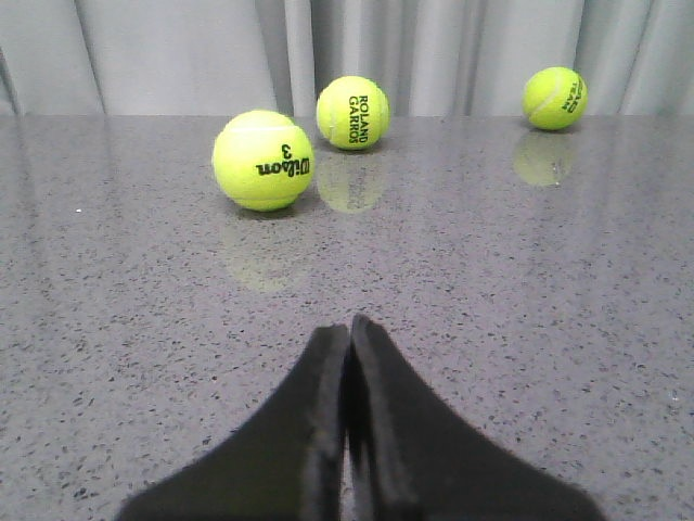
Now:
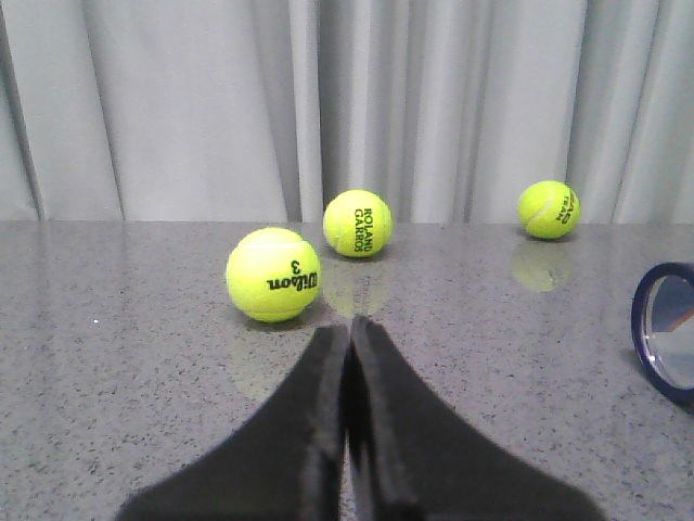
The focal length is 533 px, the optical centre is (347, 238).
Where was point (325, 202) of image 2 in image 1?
[318, 92]
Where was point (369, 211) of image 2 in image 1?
[364, 98]
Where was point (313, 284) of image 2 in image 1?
[306, 171]
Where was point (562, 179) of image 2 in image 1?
[570, 65]
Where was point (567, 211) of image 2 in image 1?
[574, 99]
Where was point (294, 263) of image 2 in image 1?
[284, 147]
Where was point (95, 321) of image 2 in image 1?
[78, 210]
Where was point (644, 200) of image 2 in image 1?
[654, 89]
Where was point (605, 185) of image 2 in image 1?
[615, 73]
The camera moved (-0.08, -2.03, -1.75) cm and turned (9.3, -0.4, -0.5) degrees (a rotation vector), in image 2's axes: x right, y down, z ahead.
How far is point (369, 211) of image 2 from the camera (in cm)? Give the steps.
In image 1: (364, 98)
Lens distortion: small
With the camera's turn undone = (364, 98) rotated by (-9.3, 0.4, 0.5) degrees = (368, 188)
Shift in y = 188 - 211 = -23 px
Pixels from centre = 188 - 238 = -50 px
Depth = (focal length × move down - pixels from centre × move ahead) / shift = (533 × (-2.03) - (-50) × (-1.75)) / (-23) = (-1081.99 - 87.5) / (-23) = -1169.49 / (-23) = 50.8 cm
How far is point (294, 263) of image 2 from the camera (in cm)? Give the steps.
In image 1: (284, 147)
Lens distortion: small
With the camera's turn undone = (284, 147) rotated by (-9.3, 0.4, 0.5) degrees = (289, 234)
Shift in y = 234 - 263 = -29 px
Pixels from centre = 234 - 238 = -4 px
Depth = (focal length × move down - pixels from centre × move ahead) / shift = (533 × (-2.03) - (-4) × (-1.75)) / (-29) = (-1081.99 - 7) / (-29) = -1088.99 / (-29) = 37.6 cm
